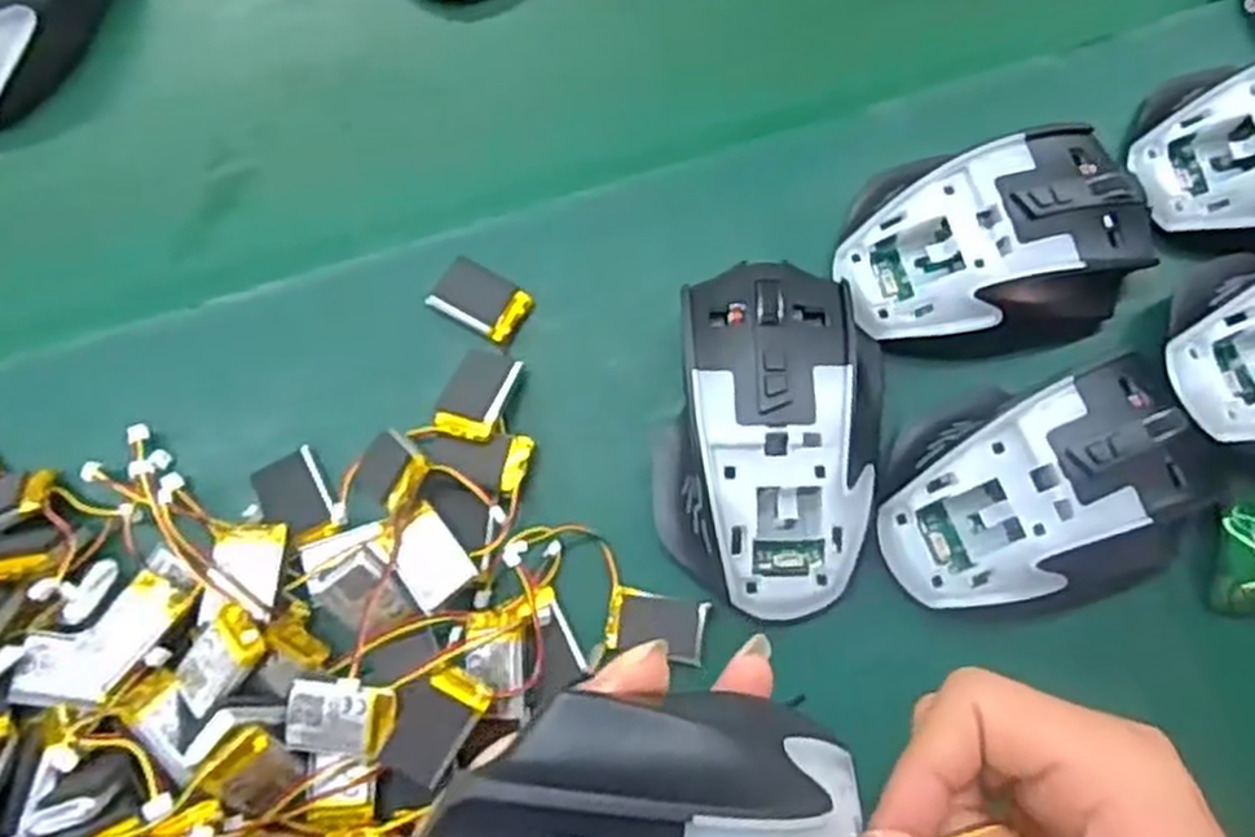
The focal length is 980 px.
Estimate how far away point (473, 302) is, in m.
0.34
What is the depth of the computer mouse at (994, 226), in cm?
34.9
